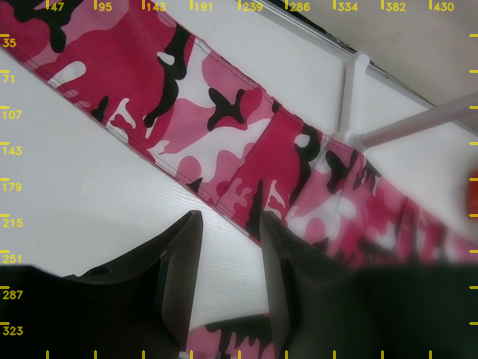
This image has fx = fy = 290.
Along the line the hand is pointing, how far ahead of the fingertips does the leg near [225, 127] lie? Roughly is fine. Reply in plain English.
That'd be 24 centimeters.
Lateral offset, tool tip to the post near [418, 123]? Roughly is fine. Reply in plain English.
Looks like 23 centimeters to the right.
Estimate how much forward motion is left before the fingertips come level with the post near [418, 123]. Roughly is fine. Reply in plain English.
It's 21 centimeters.
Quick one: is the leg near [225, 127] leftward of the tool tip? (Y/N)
Y
